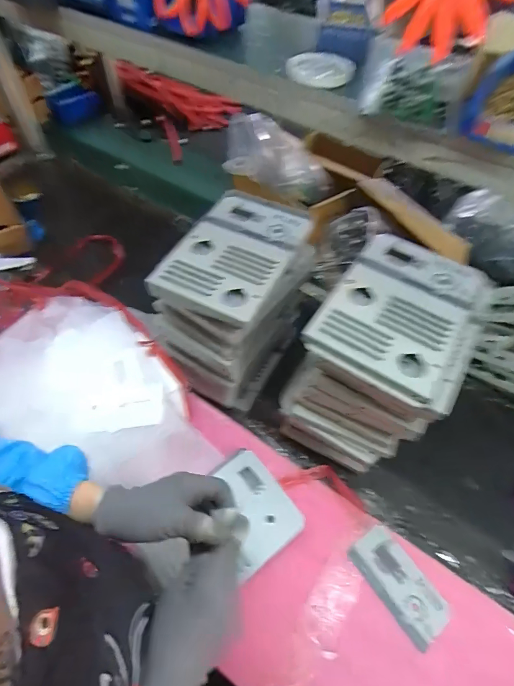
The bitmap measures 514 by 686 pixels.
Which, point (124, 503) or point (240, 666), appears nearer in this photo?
point (124, 503)

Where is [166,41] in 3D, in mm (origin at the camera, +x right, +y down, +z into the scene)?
(-190, -634, 772)

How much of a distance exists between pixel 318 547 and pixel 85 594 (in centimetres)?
38.7

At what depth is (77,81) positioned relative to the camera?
1.698 m

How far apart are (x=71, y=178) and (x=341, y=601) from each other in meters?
1.456

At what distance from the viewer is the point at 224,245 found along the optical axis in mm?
534

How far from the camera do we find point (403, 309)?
0.447 meters

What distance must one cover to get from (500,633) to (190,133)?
5.296 ft

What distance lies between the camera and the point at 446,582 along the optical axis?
552 mm

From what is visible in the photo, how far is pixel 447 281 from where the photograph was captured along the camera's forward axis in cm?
47.5

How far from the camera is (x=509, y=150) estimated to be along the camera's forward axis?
0.485m

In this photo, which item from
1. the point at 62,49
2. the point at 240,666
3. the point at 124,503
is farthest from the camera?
the point at 62,49

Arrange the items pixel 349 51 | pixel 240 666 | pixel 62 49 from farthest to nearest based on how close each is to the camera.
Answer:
pixel 62 49 → pixel 349 51 → pixel 240 666

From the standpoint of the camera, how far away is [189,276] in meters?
0.499

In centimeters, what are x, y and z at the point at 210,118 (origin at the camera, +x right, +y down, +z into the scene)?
(-17.8, -86.3, 141.2)

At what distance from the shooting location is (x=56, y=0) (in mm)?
883

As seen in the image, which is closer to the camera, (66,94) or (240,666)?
(240,666)

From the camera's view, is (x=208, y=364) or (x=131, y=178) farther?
(x=131, y=178)

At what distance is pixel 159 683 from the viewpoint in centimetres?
30.5

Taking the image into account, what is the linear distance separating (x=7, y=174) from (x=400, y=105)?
1328 millimetres

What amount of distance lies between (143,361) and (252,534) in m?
0.347

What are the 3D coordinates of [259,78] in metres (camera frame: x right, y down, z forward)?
(0.004, -0.482, 0.670)

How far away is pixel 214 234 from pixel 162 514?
0.379 meters
